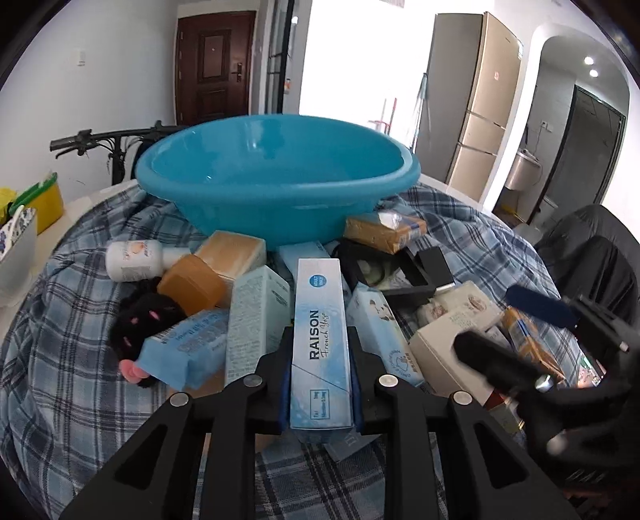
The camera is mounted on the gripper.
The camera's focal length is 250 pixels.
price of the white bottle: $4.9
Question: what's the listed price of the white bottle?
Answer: $4.9

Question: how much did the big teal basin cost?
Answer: can't tell from the photo

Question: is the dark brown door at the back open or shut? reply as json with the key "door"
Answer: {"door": "shut"}

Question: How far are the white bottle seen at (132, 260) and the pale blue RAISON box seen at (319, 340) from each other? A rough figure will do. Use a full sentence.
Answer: Taking depth into account, the white bottle seen at (132, 260) and the pale blue RAISON box seen at (319, 340) are 19 cm apart.

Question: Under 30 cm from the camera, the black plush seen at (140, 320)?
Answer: Yes.

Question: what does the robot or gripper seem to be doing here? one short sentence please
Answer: it seems to be picking up a slim box from a pile of small items on a table.

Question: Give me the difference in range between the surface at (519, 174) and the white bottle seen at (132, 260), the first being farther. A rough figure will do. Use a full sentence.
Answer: From the camera, the surface at (519, 174) is more distant than the white bottle seen at (132, 260) by 158 cm.

